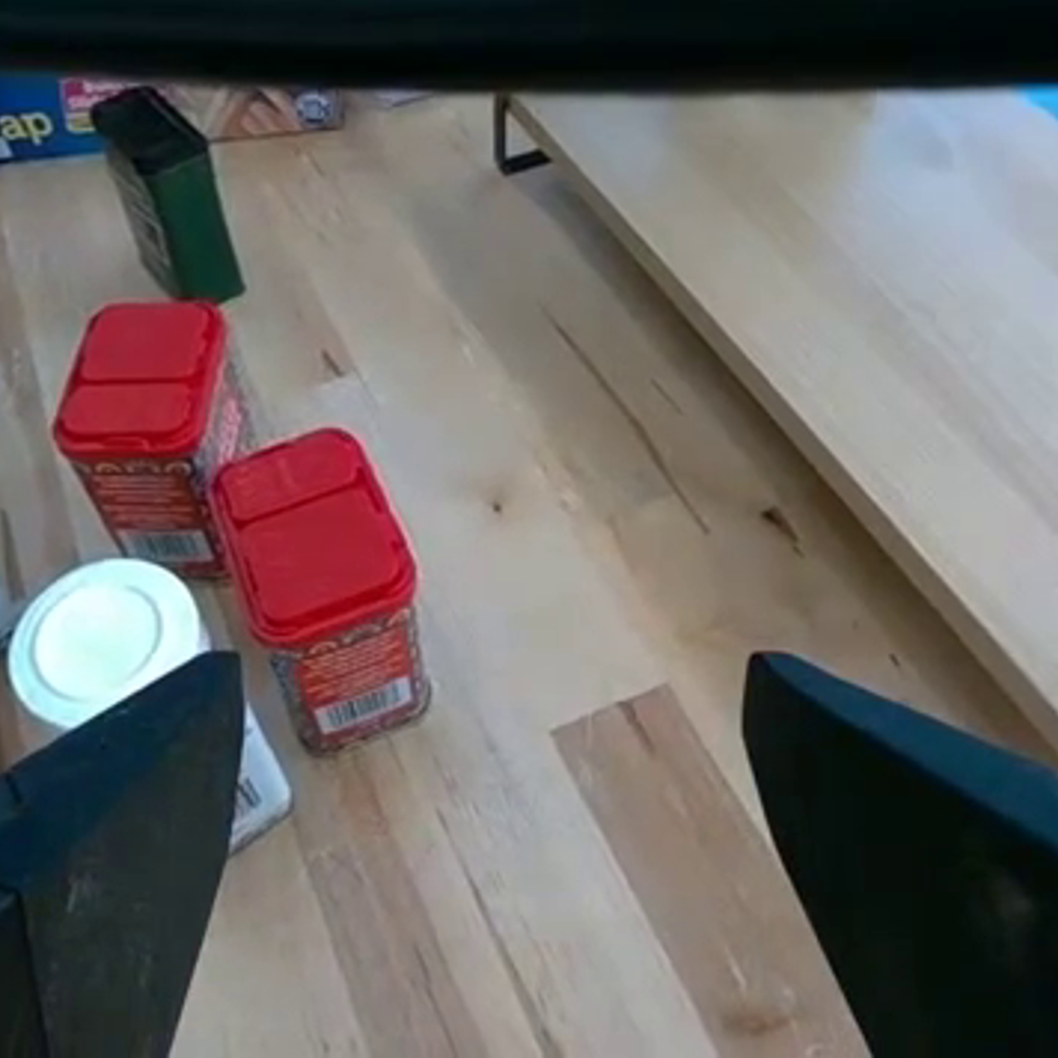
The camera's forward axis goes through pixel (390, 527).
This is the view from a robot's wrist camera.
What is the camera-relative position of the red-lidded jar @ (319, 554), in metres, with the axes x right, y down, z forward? -0.024, 0.007, 0.261
